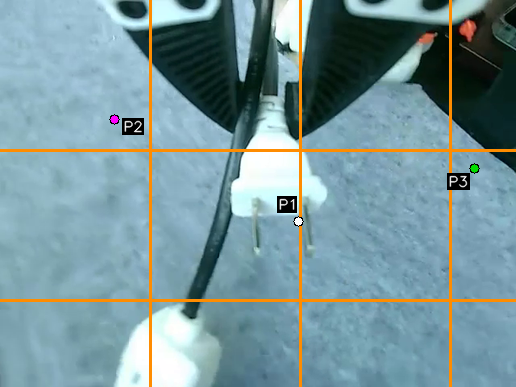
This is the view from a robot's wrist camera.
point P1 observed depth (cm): 19.0
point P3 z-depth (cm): 20.9
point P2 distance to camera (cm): 22.1
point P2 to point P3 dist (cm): 21.3
